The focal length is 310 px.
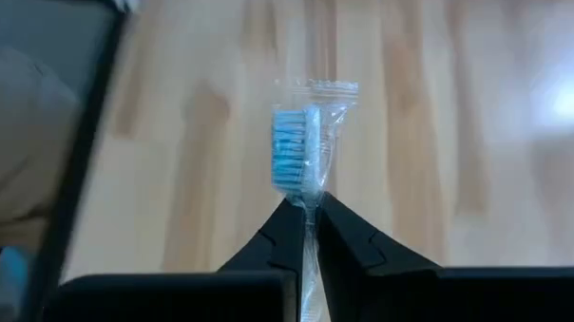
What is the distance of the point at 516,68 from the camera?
295 millimetres

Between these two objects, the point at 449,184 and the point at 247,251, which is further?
the point at 449,184

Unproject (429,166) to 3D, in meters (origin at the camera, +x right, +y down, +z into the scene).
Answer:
(0.117, 0.005, 0.253)

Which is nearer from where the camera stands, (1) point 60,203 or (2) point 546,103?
(1) point 60,203

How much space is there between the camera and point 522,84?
290mm

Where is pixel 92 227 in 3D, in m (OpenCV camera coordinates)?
(-0.131, 0.045, 0.206)

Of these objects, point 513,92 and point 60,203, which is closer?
point 60,203

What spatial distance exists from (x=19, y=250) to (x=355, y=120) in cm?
25.6

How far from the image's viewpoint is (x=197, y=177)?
8.88 inches

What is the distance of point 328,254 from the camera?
0.278 ft

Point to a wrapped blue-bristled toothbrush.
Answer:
(300, 143)

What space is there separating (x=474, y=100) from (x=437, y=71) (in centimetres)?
4.2

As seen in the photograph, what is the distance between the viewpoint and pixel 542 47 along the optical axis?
30.6 centimetres

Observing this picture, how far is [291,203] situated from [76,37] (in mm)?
259

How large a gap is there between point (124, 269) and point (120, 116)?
111 millimetres

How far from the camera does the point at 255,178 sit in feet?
0.759

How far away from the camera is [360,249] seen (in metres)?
0.067

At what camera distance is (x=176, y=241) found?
210 millimetres
